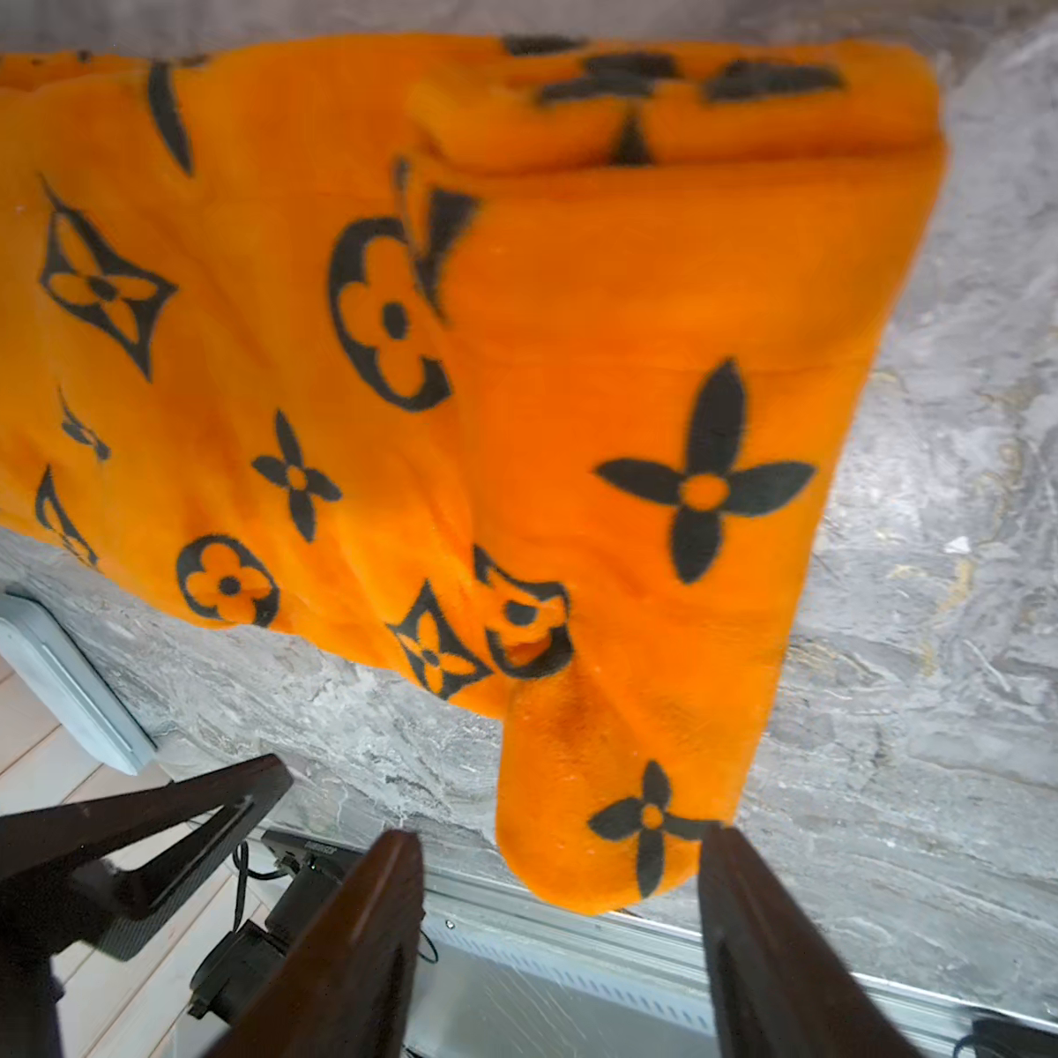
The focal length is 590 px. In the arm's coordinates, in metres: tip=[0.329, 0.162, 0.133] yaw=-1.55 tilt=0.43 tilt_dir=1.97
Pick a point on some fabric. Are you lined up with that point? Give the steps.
Fabric: at (319, 244)
Where the gripper would land: (692, 573)
Offset right in the picture ~ -0.121 m
Offset up in the picture ~ 0.058 m
Picture right, in the arm's axes = (cos(yaw), sin(yaw)) = (cos(-1.55), sin(-1.55)) = (0.021, -1.000)
Picture up, in the arm's axes = (-sin(yaw), cos(yaw)) = (1.000, 0.021)
Move = offset right * picture right + offset up * picture up = -0.121 * (0.021, -1.000) + 0.058 * (1.000, 0.021) = (0.055, 0.122) m
Target = tip + move = (0.329, 0.162) + (0.055, 0.122) = (0.384, 0.284) m
Length of the move = sqrt(0.055**2 + 0.122**2) = 0.134 m
Lined up (within 0.02 m)? 0.134 >= 0.02, so no
